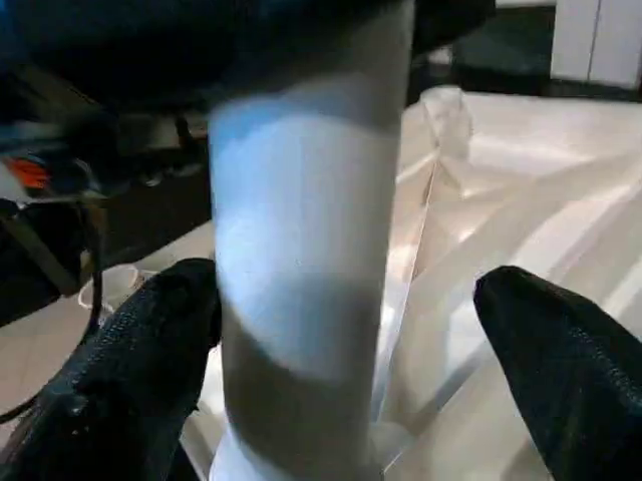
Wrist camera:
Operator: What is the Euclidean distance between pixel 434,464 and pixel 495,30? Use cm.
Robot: 88.9 cm.
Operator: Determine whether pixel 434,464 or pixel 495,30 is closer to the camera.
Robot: Pixel 434,464.
